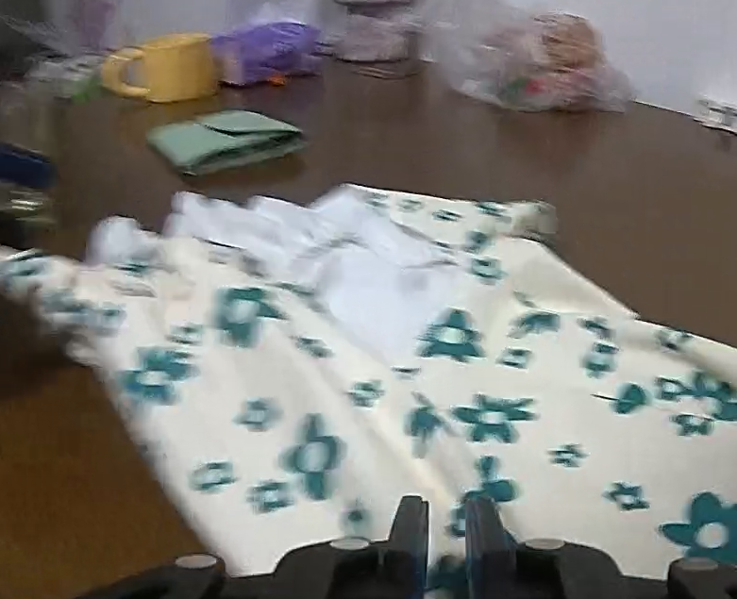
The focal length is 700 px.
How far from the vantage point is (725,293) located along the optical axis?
36.1cm

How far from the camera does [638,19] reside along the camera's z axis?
0.77 meters

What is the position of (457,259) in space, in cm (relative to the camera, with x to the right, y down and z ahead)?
(4.7, -2.1, 37.3)

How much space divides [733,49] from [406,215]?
1.688 feet

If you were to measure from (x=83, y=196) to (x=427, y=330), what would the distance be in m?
0.37

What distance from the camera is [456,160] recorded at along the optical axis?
0.58 meters

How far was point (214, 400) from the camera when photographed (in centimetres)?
25.7

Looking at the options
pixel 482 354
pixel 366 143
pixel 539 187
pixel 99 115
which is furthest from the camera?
pixel 99 115

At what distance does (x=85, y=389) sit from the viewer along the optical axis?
31.1 cm

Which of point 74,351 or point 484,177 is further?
point 484,177

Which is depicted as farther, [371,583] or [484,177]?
[484,177]

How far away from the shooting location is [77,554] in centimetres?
22.1

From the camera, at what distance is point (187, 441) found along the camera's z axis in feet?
0.80

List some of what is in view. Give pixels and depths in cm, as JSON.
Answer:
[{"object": "brown counter", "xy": [687, 195], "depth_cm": 50.4}]

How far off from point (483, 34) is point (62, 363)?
0.61m

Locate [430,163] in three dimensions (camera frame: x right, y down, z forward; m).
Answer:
(0.050, -0.113, 0.575)

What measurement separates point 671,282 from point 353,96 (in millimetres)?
534

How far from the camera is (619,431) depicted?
0.25 meters
